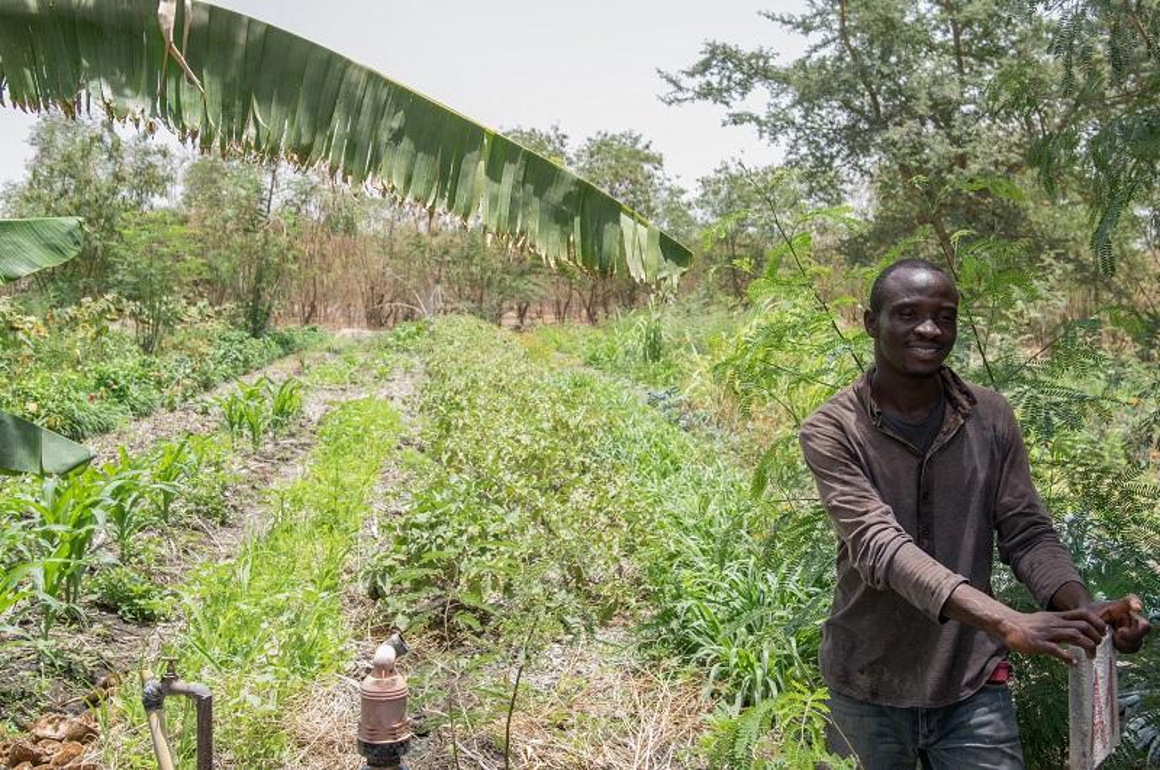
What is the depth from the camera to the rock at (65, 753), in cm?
343.4
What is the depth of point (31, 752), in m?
3.42
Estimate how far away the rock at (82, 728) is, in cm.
360.2
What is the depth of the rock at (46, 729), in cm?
355.7
